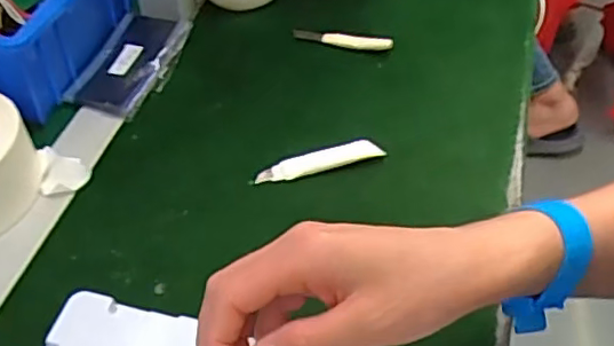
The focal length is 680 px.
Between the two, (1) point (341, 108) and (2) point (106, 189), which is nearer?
(2) point (106, 189)

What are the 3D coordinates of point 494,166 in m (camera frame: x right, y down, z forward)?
(0.137, -0.005, 0.508)

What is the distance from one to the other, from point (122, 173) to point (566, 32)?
60.95 inches

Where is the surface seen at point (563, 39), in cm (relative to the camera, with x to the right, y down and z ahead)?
(65.0, -33.8, 177.7)

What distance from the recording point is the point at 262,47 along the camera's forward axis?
58.3 cm

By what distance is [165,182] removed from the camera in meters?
0.486

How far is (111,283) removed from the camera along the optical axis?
423mm

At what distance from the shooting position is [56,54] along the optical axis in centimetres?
51.8

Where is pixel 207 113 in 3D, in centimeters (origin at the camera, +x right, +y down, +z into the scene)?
(-7.8, -4.6, 53.0)

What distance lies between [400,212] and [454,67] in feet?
0.523

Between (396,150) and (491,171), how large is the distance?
2.75 inches

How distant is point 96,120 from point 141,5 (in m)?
0.121

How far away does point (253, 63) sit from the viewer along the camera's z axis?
1.871ft

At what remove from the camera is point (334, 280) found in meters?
0.297

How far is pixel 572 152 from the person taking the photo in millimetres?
1532

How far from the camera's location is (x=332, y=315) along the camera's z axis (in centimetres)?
29.6

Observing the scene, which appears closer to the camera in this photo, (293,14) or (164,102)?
(164,102)

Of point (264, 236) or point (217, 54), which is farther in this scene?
point (217, 54)

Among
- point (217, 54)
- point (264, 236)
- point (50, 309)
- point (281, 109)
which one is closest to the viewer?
point (50, 309)

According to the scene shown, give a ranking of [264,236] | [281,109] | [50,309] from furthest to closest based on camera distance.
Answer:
[281,109] > [264,236] > [50,309]

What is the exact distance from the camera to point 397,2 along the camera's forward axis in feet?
2.108

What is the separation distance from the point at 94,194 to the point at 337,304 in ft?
0.776

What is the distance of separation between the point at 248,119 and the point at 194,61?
0.081m
